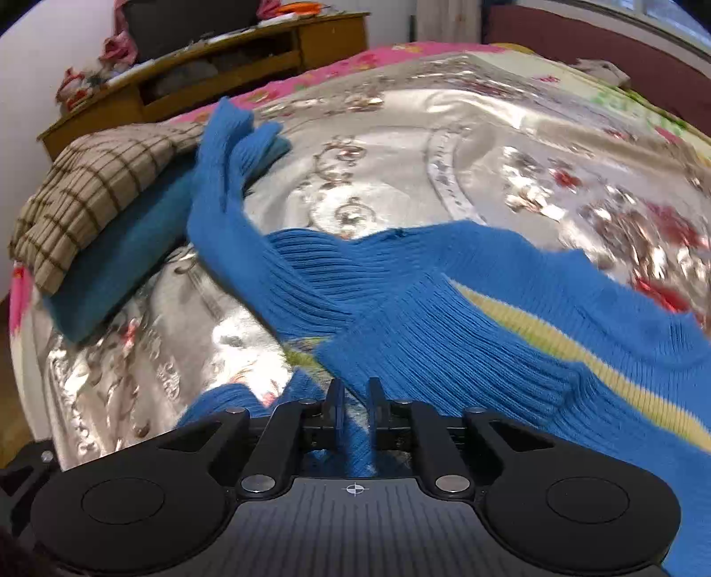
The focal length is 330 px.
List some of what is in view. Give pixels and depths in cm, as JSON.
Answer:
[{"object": "blue ribbed knit sweater", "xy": [444, 337], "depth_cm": 18.2}]

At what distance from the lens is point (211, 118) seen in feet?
0.954

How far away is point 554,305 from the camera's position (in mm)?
194

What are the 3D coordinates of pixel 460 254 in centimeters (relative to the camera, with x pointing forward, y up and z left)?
(22.4, 3.7, -7.3)

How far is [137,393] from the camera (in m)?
0.185

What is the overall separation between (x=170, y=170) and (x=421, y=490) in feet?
1.126

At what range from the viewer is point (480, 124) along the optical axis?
1.161 ft

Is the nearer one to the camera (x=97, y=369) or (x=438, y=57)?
(x=97, y=369)

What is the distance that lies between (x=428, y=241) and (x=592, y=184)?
9.40 inches

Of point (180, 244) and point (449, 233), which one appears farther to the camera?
point (180, 244)

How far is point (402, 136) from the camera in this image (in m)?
0.342

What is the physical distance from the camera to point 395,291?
211mm

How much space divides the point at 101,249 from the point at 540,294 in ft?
1.191

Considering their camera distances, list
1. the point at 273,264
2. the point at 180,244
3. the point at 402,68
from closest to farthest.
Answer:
1. the point at 273,264
2. the point at 180,244
3. the point at 402,68

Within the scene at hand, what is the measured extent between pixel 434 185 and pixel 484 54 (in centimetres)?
85.1

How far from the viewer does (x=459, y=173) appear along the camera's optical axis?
0.301m

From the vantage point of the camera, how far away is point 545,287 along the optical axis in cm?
20.2

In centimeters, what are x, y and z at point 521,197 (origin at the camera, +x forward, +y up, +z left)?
(27.8, 10.5, -15.7)
